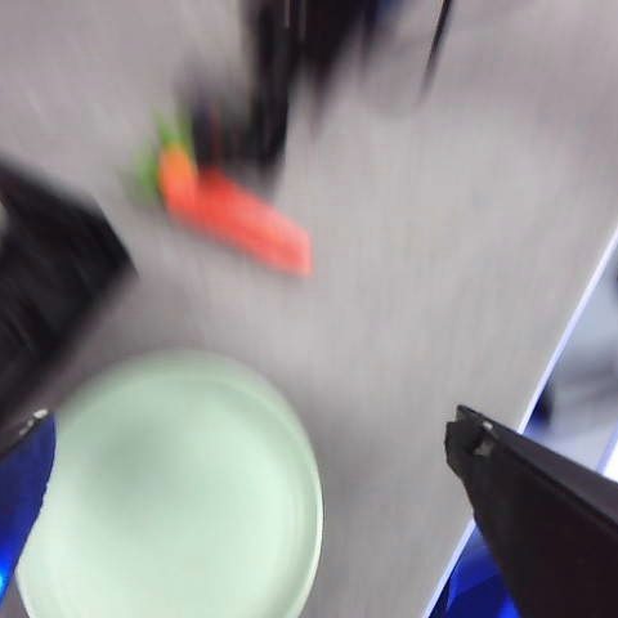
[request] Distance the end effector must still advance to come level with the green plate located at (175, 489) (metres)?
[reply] 0.212
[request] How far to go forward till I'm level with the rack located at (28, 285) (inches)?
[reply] 12.6
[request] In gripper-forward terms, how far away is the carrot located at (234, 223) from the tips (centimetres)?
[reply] 34.3
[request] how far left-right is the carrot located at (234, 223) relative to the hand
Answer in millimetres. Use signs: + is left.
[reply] 16
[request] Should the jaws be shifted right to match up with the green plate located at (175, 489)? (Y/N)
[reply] N
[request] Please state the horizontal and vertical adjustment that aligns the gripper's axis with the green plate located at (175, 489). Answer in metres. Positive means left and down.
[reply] 0.053, 0.180
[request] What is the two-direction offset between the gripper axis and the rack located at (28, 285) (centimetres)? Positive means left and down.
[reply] 17.6, 7.0
